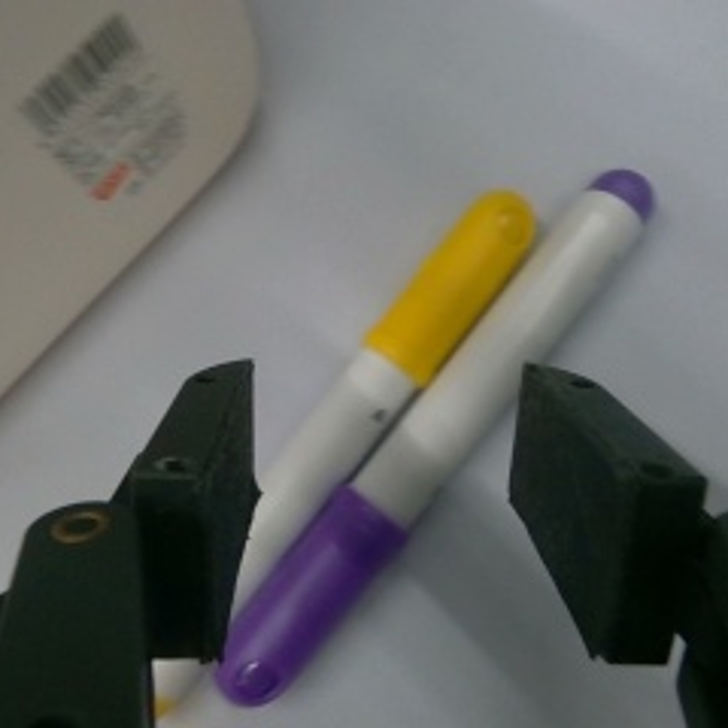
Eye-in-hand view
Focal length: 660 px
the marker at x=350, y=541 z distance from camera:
0.13 m
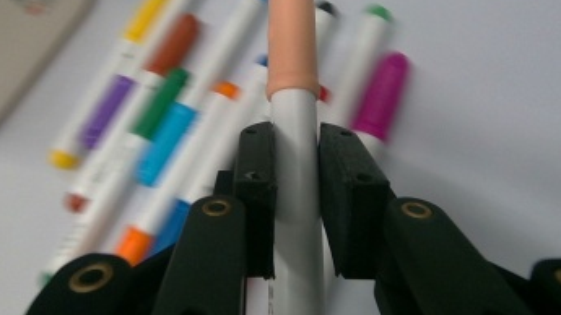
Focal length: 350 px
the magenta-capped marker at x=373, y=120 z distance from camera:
0.16 m
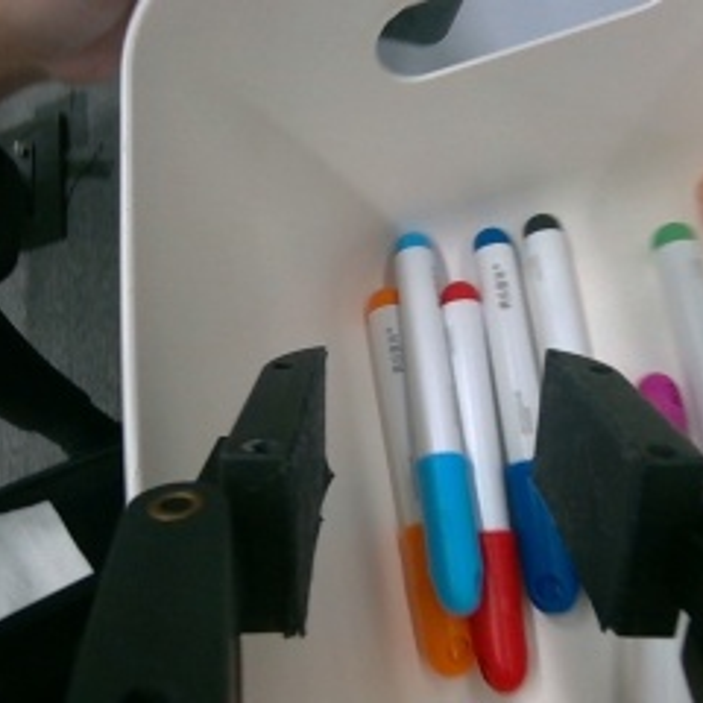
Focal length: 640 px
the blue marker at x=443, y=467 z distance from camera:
0.20 m
